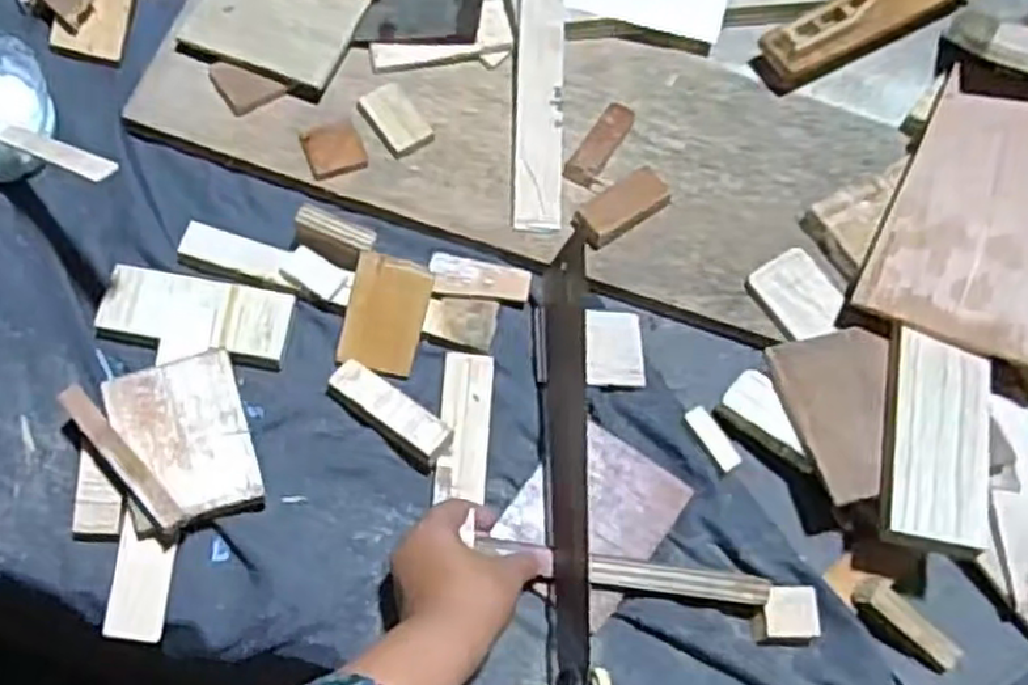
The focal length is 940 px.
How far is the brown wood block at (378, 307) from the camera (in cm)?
60.9
